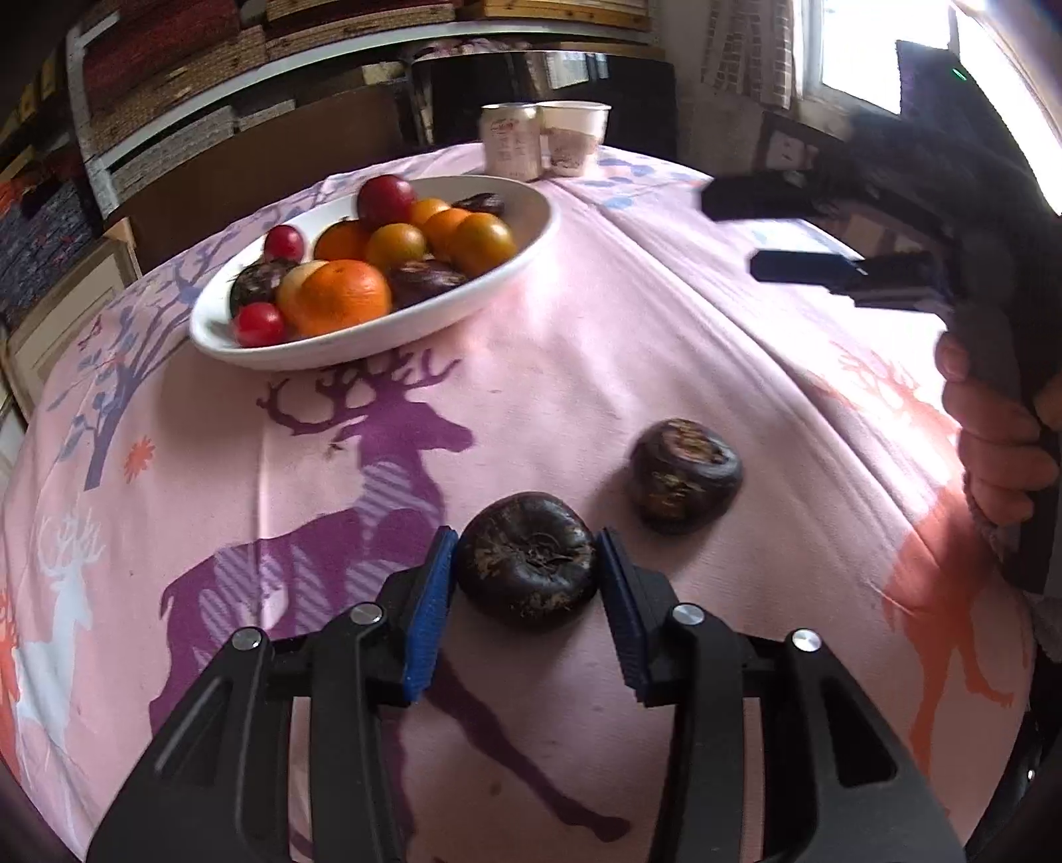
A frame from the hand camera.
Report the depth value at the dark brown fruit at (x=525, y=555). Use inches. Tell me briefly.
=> 4 inches.
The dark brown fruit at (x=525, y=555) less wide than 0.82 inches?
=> no
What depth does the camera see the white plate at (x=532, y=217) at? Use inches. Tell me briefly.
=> Looks like 10 inches.
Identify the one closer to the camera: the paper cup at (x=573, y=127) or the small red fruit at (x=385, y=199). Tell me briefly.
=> The nearer one is the small red fruit.
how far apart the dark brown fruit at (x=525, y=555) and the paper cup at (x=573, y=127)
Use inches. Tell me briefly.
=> It comes to 16 inches.
